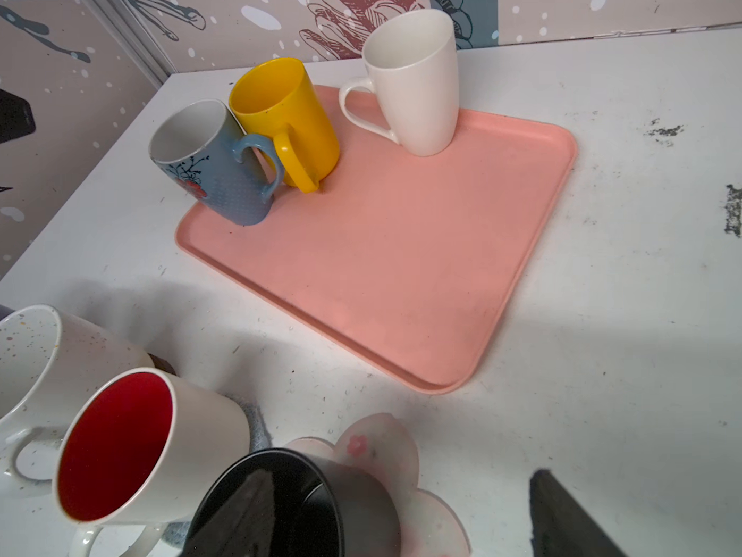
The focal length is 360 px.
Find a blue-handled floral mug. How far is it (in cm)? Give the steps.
Location: (217, 184)
Edge pixels: (193, 195), (242, 132)
Apparent size = √((242 - 193)² + (195 - 132)²) = 80 px
Real size ≈ 7.3 cm
Distance = focal length × real size / apparent size = 360 × 7.3 / 80 = 32.9 cm
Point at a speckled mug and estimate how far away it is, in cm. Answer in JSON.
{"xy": [50, 379], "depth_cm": 23.7}
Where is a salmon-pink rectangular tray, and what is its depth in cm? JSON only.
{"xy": [390, 257], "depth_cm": 33.5}
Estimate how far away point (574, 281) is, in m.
0.28
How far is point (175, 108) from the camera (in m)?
0.60
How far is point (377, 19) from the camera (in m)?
0.51
